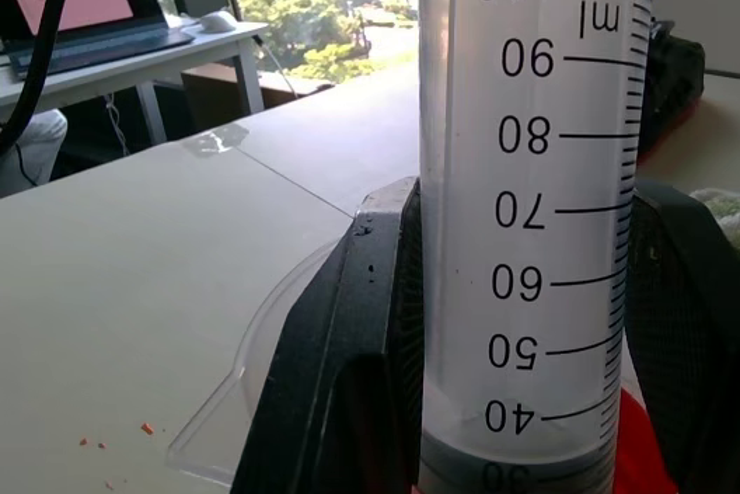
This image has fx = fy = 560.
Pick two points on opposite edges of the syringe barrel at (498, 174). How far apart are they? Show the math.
Physical span ≈ 3.0 cm
Endpoints: (421, 174), (634, 174)
Span in pixels = 634 - 421 = 213 px
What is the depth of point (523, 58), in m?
0.069
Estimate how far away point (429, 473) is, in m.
0.083
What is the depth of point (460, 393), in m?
0.078
